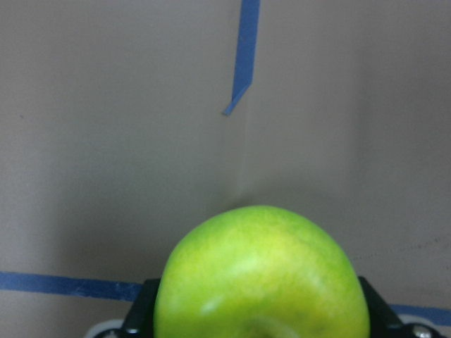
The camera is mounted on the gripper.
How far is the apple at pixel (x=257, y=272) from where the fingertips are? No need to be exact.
about 4 cm
